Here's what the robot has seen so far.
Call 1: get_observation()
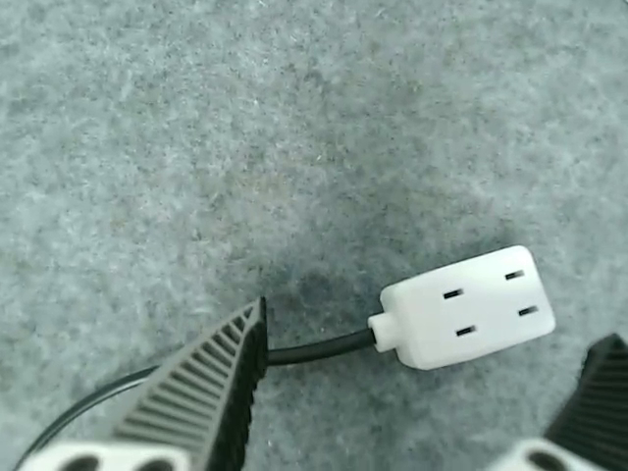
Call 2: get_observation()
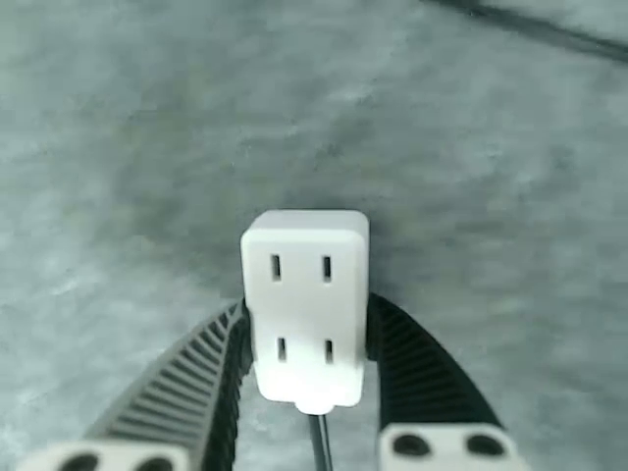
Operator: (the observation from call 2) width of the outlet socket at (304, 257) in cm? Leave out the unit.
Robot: 2.9
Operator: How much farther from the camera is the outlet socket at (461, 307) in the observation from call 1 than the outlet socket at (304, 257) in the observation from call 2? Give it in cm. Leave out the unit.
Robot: 3.5
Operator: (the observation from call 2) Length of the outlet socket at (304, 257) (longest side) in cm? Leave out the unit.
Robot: 5.1
